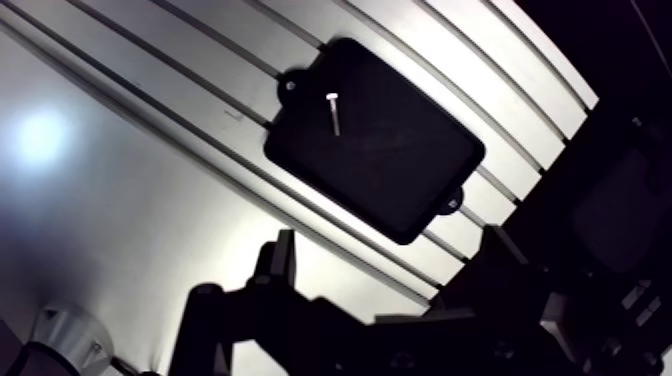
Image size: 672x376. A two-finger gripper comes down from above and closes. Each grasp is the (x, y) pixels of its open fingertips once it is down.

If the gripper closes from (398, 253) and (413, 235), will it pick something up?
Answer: No

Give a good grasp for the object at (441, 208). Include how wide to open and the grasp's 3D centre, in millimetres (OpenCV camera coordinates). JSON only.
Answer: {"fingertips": [[337, 213], [352, 194]], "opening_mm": 28, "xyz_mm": [25, 13, 423]}

